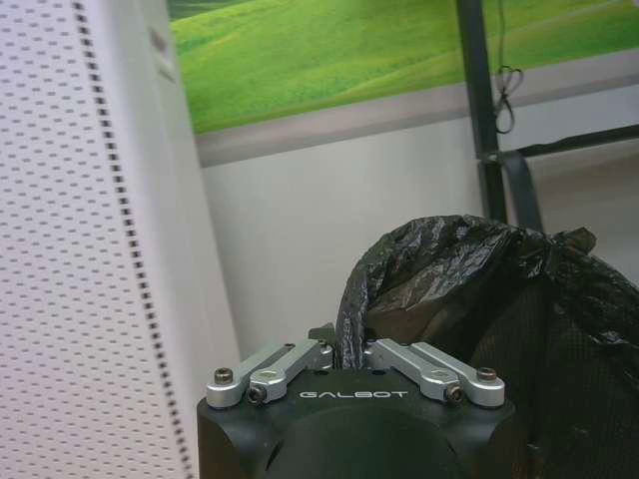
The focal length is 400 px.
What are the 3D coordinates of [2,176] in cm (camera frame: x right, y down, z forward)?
(-40.4, -8.9, 49.4)

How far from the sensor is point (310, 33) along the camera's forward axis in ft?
3.176

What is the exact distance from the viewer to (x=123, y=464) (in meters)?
0.543

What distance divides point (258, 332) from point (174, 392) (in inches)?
21.41

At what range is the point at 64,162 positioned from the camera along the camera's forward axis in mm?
490

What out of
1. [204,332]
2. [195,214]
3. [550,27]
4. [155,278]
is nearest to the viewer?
[155,278]

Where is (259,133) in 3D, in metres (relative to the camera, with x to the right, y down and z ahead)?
(-0.158, -0.290, 1.006)

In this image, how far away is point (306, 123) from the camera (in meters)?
0.998

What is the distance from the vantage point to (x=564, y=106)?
97.2 cm

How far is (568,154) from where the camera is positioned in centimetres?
98.2

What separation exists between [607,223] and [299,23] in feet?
3.080

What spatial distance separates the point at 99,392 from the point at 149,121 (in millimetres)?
383

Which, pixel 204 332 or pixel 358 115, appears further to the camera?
pixel 358 115

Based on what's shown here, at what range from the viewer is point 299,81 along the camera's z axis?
0.985 meters

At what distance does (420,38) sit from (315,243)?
22.74 inches

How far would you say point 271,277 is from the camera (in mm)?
1057

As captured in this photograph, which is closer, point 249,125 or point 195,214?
point 195,214
